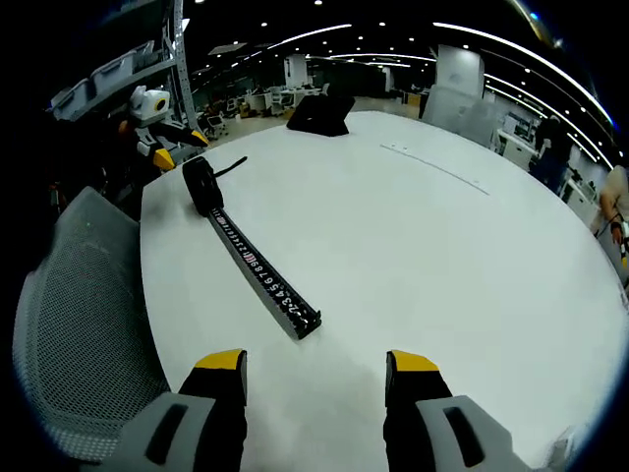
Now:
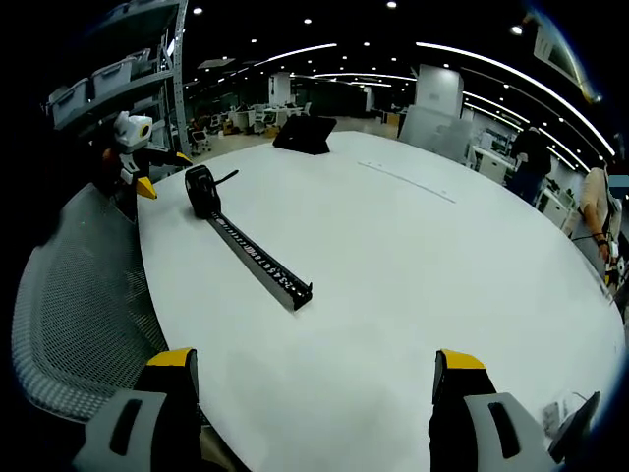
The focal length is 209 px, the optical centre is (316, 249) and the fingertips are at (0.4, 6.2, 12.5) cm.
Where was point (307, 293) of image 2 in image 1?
[314, 320]
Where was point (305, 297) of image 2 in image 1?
[311, 324]
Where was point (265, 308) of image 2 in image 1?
[266, 334]
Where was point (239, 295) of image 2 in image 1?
[236, 315]
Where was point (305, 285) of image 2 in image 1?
[312, 311]
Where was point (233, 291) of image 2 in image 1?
[230, 310]
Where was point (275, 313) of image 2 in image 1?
[276, 341]
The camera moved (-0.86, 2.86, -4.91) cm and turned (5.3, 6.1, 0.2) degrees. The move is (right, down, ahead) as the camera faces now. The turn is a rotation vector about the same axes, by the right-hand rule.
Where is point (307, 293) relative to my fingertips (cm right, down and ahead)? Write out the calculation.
Same point in image 1: (314, 320)
Lens distortion: small
Without the rotation = (314, 320) rotated by (-5.3, -6.1, -0.2) degrees = (291, 343)
Shift in y = 343 − 293 = 50 px
Pixels from centre = 343 − 249 = 94 px
Depth = (focal length × move down − pixels from centre × move ahead) ÷ shift = (209 × 2.86 − 94 × (-4.91)) ÷ 50 = (597.74 − (-461.54)) ÷ 50 = 1059.28 ÷ 50 = 21.2 cm
Right of the camera ≈ -1.0 cm
Down from the camera ≈ 4.6 cm
From the fingertips = (right, down, depth) − fingertips = (-1.0, 4.6, 21.2) − (0.4, 6.2, 12.5) = (-1.4, -1.6, 8.7) cm
Would the fingertips close on that exact spot? no
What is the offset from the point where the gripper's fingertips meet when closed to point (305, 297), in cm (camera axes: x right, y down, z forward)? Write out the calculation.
Same point in image 1: (311, 324)
Lens distortion: small
Without the rotation = (311, 324) rotated by (-5.3, -6.1, -0.2) degrees = (288, 347)
Shift in y = 347 − 297 = 50 px
Pixels from centre = 347 − 249 = 98 px
Depth = (focal length × move down − pixels from centre × move ahead) ÷ shift = (209 × 2.86 − 98 × (-4.91)) ÷ 50 = (597.74 − (-481.18)) ÷ 50 = 1078.92 ÷ 50 = 21.6 cm
Right of the camera ≈ -1.2 cm
Down from the camera ≈ 5.1 cm
From the fingertips = (right, down, depth) − fingertips = (-1.2, 5.1, 21.6) − (0.4, 6.2, 12.5) = (-1.6, -1.1, 9.1) cm
Would the fingertips close on that exact spot? no
